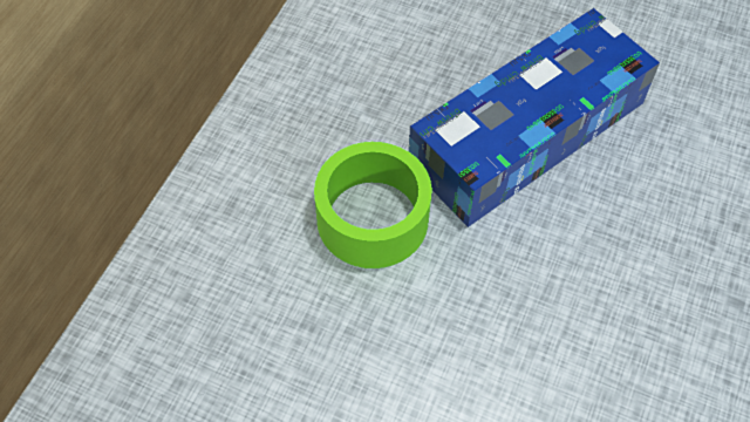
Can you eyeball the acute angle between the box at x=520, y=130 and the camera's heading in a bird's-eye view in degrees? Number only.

51

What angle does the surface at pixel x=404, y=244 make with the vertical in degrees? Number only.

0

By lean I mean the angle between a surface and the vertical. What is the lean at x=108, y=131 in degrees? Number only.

0

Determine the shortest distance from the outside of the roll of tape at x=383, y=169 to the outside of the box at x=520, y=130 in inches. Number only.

0.4

